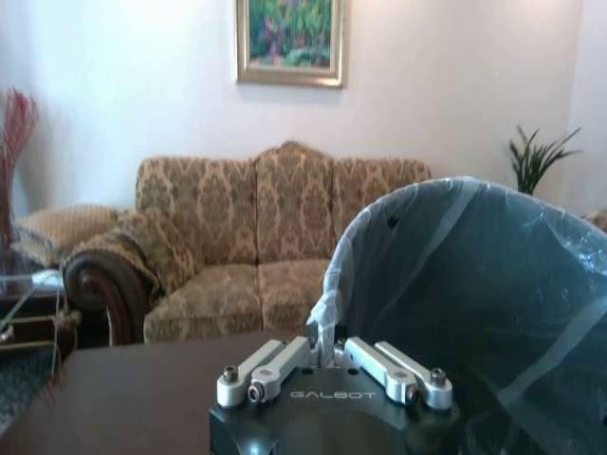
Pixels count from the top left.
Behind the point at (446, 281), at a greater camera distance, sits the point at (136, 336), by 1.17 metres.
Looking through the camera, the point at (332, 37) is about 2.35 metres away.
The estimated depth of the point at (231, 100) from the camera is 2.28 metres.
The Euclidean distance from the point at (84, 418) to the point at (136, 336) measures 0.74 metres.
